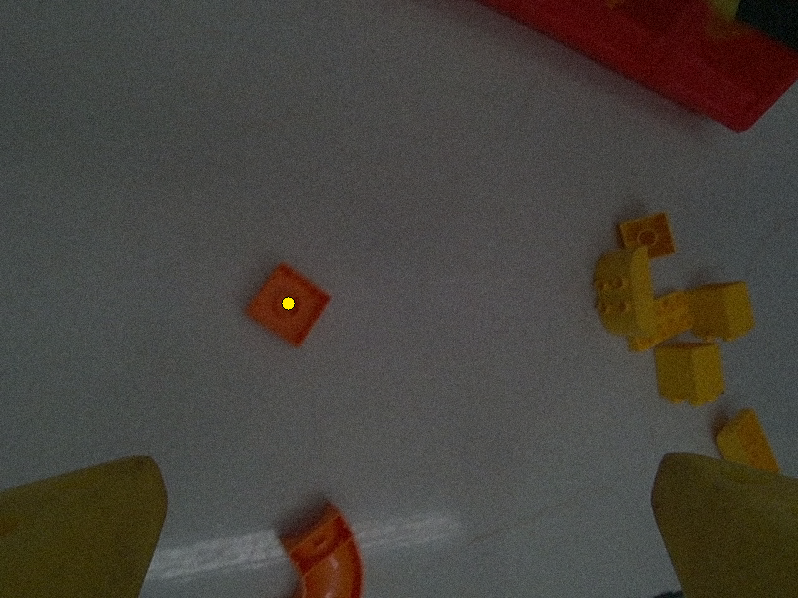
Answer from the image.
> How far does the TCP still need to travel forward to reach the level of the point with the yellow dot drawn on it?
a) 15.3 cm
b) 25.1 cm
a
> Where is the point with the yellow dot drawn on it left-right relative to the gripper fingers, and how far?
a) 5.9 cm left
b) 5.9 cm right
a
